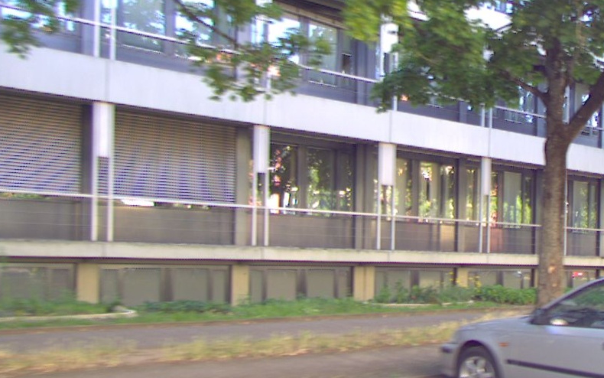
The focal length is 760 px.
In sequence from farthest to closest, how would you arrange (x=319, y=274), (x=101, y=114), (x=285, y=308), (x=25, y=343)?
(x=319, y=274), (x=101, y=114), (x=285, y=308), (x=25, y=343)

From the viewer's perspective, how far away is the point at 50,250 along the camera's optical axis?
1646 centimetres

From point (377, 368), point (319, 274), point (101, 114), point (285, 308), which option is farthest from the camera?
point (319, 274)

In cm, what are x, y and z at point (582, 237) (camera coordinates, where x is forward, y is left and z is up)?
(2734, -1057, -169)

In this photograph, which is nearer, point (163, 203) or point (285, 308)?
point (285, 308)

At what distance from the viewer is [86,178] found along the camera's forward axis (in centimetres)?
1813

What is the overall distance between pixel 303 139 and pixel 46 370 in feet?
45.4

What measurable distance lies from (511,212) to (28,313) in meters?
17.3

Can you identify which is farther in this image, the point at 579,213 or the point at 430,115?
the point at 579,213

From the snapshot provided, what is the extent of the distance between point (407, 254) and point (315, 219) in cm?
272

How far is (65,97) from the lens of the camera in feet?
58.9

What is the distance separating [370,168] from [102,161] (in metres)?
7.46

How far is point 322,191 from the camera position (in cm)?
2368

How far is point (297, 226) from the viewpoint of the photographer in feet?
68.7

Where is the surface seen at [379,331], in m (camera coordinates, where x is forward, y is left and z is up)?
(11.42, -1.19, -2.08)

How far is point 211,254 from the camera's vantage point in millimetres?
18205

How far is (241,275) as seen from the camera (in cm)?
1982

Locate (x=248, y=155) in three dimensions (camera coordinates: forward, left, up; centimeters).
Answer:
(2016, 131, 79)

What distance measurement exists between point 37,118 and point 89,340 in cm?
861

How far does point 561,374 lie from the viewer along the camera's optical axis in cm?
618

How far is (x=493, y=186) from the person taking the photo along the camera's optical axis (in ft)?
82.8

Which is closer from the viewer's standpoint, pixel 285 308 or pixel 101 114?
pixel 285 308

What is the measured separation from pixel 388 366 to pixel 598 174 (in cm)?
2221
